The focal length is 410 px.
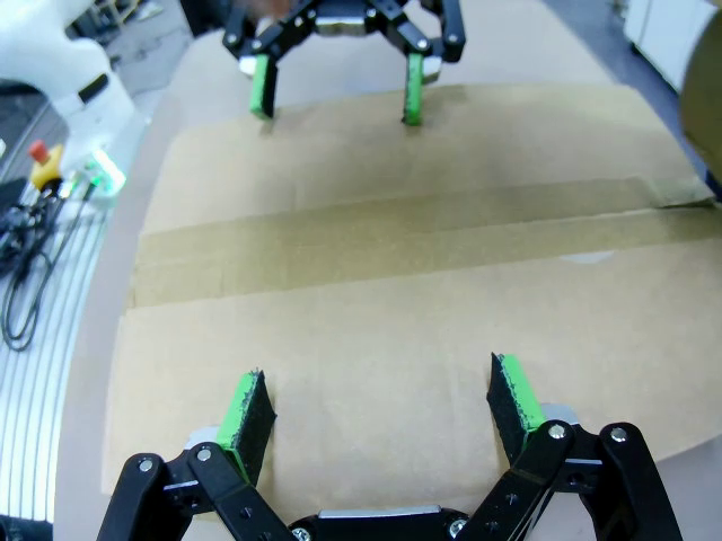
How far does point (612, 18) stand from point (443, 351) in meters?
3.220

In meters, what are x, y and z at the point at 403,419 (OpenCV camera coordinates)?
(0.015, 0.052, 0.145)

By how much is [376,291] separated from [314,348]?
0.036 metres

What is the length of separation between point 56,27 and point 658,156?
65.6 cm

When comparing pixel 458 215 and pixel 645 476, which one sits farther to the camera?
pixel 458 215

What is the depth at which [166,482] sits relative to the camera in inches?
3.38

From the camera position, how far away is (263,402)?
136mm

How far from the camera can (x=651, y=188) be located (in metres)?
0.189

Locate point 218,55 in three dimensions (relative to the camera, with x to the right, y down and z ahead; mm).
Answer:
(-213, -332, 520)

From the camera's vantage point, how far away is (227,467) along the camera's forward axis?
0.088 meters

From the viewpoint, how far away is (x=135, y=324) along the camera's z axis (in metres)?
0.177

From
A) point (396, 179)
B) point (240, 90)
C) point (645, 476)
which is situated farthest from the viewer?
point (240, 90)

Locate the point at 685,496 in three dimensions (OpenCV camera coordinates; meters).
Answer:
(0.218, 0.146, 0.184)

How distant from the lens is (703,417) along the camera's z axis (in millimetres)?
122

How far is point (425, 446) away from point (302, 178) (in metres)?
0.150

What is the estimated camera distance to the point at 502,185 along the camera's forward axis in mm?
200

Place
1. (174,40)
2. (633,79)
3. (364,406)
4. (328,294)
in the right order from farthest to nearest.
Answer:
(174,40)
(633,79)
(328,294)
(364,406)

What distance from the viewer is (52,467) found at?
0.379 m

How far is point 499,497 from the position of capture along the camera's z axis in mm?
74

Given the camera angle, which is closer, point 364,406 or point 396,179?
point 364,406

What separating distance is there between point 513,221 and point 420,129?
0.274ft

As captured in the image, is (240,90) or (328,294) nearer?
(328,294)

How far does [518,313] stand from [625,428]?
80mm
